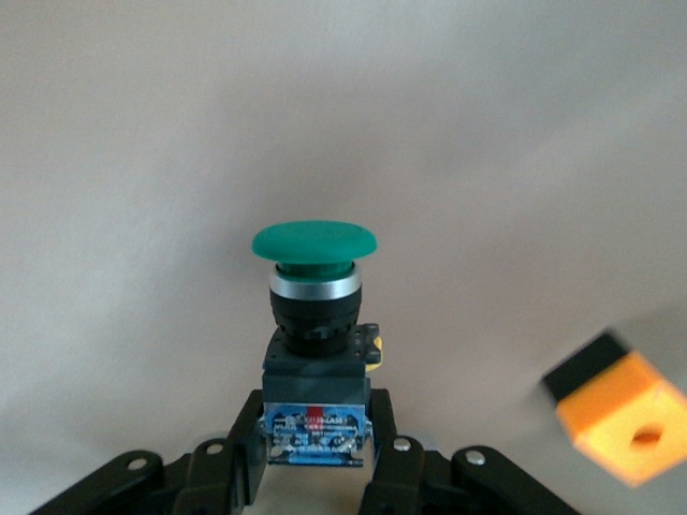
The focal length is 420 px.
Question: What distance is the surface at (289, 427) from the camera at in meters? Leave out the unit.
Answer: 0.134

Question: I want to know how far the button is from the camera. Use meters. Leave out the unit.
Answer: 0.125

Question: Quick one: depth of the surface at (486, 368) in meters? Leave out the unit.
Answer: 0.350

